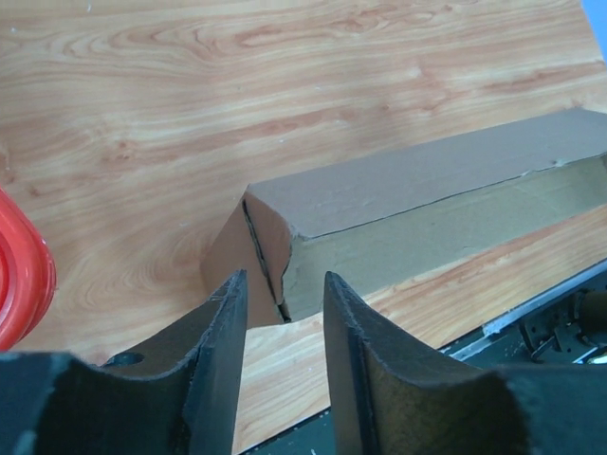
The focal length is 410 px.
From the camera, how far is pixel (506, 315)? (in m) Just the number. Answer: 0.468
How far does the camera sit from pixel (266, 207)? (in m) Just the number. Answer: 0.174
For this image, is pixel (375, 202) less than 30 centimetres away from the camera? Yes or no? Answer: yes
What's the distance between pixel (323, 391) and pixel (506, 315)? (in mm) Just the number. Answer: 237
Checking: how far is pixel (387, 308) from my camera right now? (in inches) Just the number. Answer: 16.3
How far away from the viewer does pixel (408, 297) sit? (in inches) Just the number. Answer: 16.7
